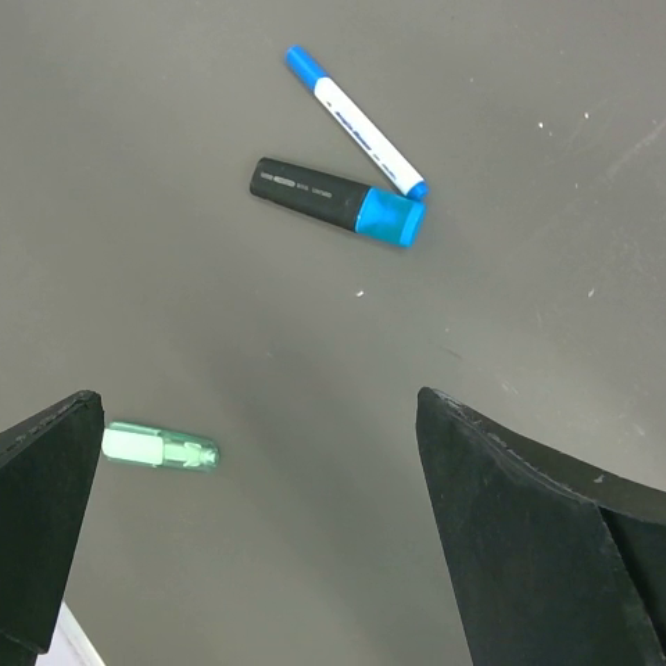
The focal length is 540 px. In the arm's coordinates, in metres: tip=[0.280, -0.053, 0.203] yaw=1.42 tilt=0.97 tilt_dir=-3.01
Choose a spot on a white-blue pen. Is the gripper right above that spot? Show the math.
White-blue pen: at (351, 118)
Going straight down, the gripper lands at: (382, 379)
Offset right in the image ≈ -0.011 m
Offset up in the image ≈ 0.152 m
Image right, in the arm's axes = (cos(yaw), sin(yaw)) = (cos(1.42), sin(1.42)) = (0.150, 0.989)
Image up, in the arm's axes = (-sin(yaw), cos(yaw)) = (-0.989, 0.150)
Move = offset right · image right + offset up · image up = -0.011 · (0.150, 0.989) + 0.152 · (-0.989, 0.150) = (-0.152, 0.012) m
Goal = tip + move = (0.280, -0.053) + (-0.152, 0.012) = (0.128, -0.041) m
Distance to move = √((-0.152)² + 0.012²) = 0.152 m
Lined up (within 0.02 m)? 0.152 ≥ 0.02, so no
